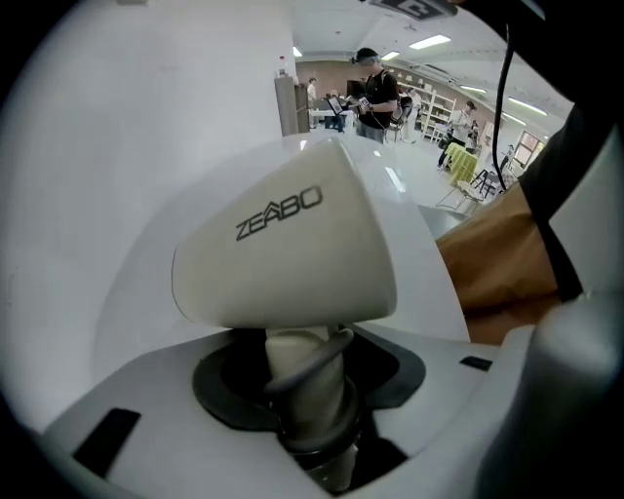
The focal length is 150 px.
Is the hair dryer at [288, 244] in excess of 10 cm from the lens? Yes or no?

No

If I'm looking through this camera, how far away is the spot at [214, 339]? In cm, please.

It's 5.9 cm away.

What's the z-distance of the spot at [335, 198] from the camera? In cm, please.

Close to 4.9 cm.

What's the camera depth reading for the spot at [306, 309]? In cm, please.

The spot at [306, 309] sits about 5.5 cm away.

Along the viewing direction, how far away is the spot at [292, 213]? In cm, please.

It's roughly 5.3 cm from the lens.

